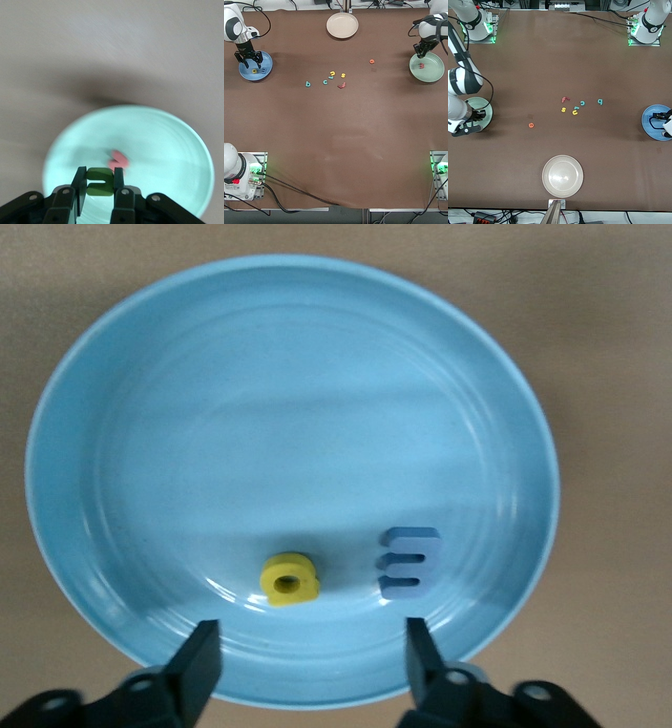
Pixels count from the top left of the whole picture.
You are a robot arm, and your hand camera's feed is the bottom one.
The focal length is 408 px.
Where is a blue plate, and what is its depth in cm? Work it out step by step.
Location: (293, 413)
Endpoints: (26, 482), (558, 482)
Apparent size = 558 - 26 = 532 px
Actual size ≈ 18.6 cm
Distance = focal length · actual size / apparent size = 408 · 18.6 / 532 = 14.3 cm
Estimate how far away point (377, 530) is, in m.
0.180
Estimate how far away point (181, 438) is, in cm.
15.6
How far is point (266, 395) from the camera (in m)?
0.150
